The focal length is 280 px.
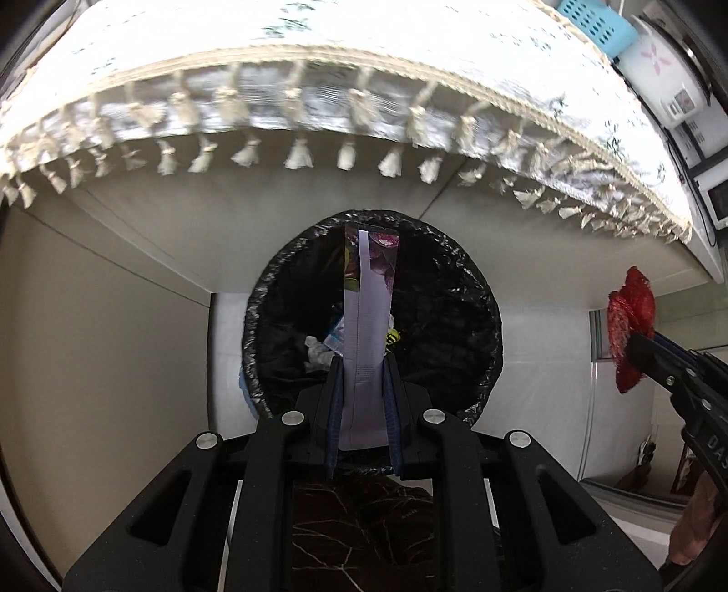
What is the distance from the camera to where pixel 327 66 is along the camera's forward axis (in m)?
0.091

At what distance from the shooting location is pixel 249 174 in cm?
21.5

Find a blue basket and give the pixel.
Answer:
(596, 22)

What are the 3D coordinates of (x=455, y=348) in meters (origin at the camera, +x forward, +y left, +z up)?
(0.356, -0.125, -0.065)

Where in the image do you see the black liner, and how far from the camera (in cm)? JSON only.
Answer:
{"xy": [455, 291], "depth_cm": 32.5}

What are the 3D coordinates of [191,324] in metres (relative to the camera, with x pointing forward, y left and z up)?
(0.620, 0.434, -0.062)

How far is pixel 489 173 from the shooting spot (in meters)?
0.176

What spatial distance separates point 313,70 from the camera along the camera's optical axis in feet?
0.304

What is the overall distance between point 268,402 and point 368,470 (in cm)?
12.1

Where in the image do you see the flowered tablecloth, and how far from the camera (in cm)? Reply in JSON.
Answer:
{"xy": [318, 59], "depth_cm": 8.6}

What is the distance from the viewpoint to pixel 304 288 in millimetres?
353

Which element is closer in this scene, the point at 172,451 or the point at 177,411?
the point at 172,451

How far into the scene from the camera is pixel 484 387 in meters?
0.291

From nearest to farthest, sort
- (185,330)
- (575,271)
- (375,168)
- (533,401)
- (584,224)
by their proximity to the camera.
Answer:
(375,168) < (584,224) < (575,271) < (185,330) < (533,401)

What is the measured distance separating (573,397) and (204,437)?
150.4cm

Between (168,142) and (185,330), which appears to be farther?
(185,330)

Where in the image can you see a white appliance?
(659, 68)

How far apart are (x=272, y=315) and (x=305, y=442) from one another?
0.225m

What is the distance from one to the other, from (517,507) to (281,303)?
28.6 cm

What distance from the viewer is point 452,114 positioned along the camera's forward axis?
11.9 cm

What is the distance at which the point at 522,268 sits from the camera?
0.457m
